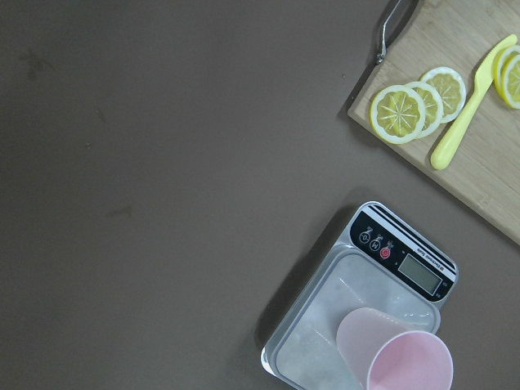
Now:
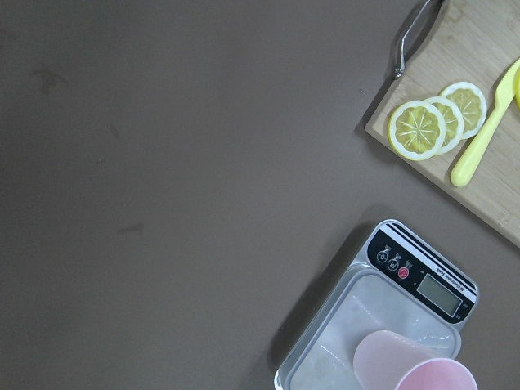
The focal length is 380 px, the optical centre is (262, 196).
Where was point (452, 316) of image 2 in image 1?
[432, 294]
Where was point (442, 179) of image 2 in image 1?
[423, 162]
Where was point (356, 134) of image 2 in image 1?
[340, 118]
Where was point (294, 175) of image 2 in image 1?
[279, 159]
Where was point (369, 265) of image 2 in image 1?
[351, 245]
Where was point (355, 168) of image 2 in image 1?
[338, 152]
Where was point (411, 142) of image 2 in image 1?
[392, 126]
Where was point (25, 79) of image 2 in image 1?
[12, 65]
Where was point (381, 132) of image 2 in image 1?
[363, 117]
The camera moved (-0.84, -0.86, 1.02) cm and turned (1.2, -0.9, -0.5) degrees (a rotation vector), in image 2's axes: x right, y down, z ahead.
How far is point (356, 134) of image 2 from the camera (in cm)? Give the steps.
Same point in image 1: (340, 118)
Lens distortion: small
With the camera's turn undone = (340, 118) rotated by (-1.2, 0.9, 0.5) degrees = (347, 127)
Shift in x = 347 - 356 = -9 px, too small to triangulate
Depth ≈ 38.7 cm
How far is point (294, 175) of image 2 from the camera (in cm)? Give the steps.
Same point in image 1: (279, 159)
Lens distortion: small
With the camera's turn undone = (279, 159) rotated by (-1.2, 0.9, 0.5) degrees = (285, 167)
Shift in x = 285 - 294 = -9 px, too small to triangulate
Depth ≈ 37.6 cm
